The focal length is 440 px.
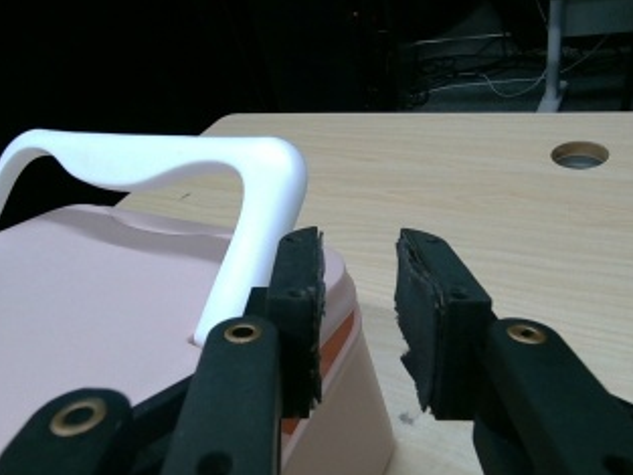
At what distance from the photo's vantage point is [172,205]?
56.4 centimetres

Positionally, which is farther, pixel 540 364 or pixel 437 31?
pixel 437 31

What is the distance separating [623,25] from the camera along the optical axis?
1394 millimetres

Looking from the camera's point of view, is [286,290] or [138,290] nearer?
[286,290]

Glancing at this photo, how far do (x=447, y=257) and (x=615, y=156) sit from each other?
16.32 inches

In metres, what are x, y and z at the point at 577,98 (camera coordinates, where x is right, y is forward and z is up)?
(1.002, 1.666, 0.537)

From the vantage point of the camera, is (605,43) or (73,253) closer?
(73,253)

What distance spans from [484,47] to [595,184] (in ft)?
6.978

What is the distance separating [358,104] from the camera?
71.03 inches

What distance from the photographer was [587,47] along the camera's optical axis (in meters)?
1.742

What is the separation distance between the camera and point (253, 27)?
1.644 m

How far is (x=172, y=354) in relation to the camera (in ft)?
0.497

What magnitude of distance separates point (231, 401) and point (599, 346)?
0.300 meters

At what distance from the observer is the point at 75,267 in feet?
0.748

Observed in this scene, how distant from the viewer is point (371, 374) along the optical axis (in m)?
0.206

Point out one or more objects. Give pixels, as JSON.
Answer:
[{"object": "handle", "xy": [154, 162]}]

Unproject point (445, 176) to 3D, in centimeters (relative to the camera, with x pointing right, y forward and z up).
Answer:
(13.5, 45.7, 6.3)

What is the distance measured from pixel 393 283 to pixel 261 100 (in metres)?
1.495
